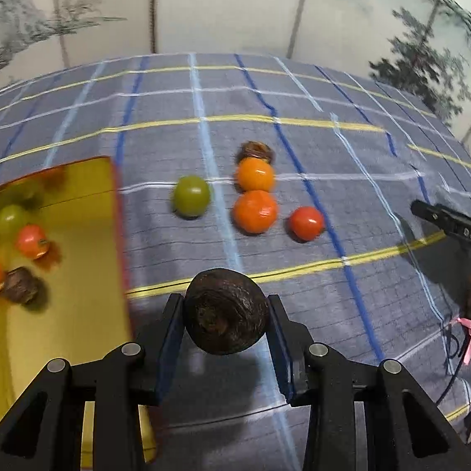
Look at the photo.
From the camera's viewpoint, should the small red tomato near (306,220) be moved left or right to close the sideways gap to the dark brown fruit near (225,308)?
Left.
If the wrist camera were aimed at the green fruit near (191,198), which way should it pan to aim at the small red tomato near (306,220), right or left?
Right.
Pulled directly away from the camera, would the green fruit near (191,198) lead the way ahead of the dark brown fruit near (225,308)?
Yes.
With fake shallow focus locked on the nearest part of the scene, which of the green fruit near (191,198) or the dark brown fruit near (225,308) would look crisper?
The dark brown fruit.
